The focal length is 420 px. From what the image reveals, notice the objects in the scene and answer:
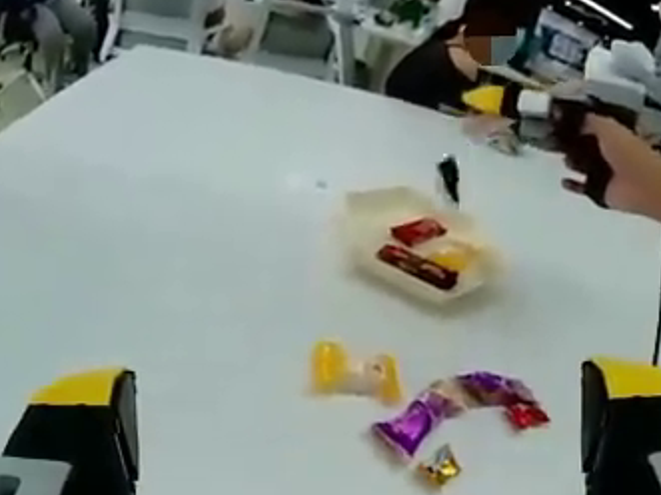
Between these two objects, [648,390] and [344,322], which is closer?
[648,390]

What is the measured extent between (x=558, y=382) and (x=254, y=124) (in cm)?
61.7

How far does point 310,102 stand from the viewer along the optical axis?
2.945ft

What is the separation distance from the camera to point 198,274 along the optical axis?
393mm

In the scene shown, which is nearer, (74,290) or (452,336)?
(74,290)

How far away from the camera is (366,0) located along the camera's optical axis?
17.583 feet

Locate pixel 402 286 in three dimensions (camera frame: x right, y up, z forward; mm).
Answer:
(76, -42, 447)

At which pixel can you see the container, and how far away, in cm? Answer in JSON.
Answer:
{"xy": [424, 250], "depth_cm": 51.4}

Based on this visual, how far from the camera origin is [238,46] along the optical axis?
181.4cm

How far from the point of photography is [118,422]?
0.088 m

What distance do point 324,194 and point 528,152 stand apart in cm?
73.7

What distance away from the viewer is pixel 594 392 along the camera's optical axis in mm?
94

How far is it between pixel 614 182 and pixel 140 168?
544mm

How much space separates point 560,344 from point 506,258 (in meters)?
0.166

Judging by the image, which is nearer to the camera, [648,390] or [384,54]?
[648,390]

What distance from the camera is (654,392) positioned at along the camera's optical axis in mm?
78

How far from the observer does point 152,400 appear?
276 mm

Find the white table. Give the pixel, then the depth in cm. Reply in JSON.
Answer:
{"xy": [100, 222], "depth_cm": 40.6}

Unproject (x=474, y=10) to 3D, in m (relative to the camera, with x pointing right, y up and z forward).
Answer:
(0.422, 0.678, 1.043)
